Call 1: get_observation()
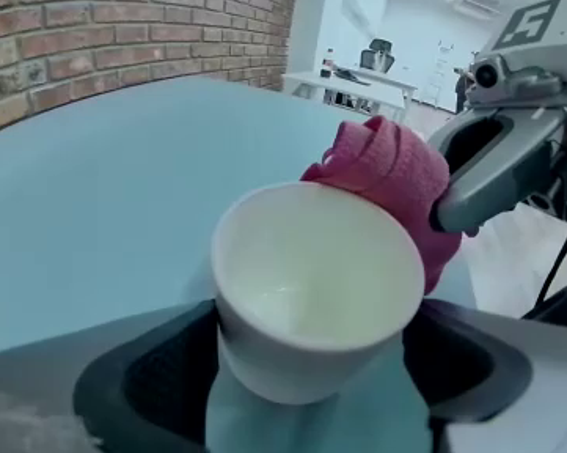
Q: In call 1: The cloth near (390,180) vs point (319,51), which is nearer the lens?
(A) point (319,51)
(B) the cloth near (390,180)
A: (B) the cloth near (390,180)
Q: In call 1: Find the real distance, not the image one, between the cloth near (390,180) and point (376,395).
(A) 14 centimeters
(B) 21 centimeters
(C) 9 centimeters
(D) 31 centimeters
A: (A) 14 centimeters
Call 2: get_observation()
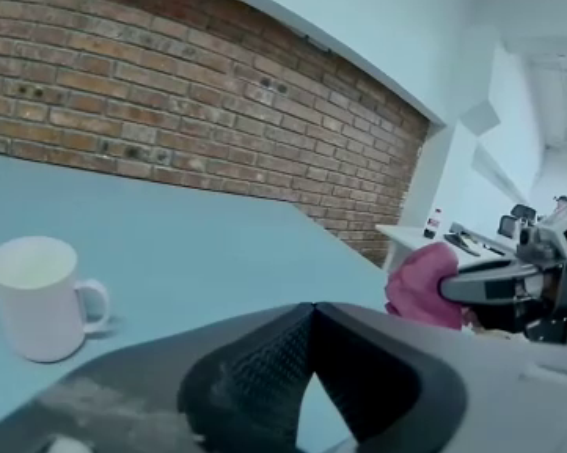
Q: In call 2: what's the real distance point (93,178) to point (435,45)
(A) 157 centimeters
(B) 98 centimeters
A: (A) 157 centimeters
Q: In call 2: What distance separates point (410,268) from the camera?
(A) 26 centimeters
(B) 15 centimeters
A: (A) 26 centimeters
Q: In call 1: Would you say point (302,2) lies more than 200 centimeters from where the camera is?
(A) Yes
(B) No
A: (B) No
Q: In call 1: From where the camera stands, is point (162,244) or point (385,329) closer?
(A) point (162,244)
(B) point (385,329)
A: (B) point (385,329)
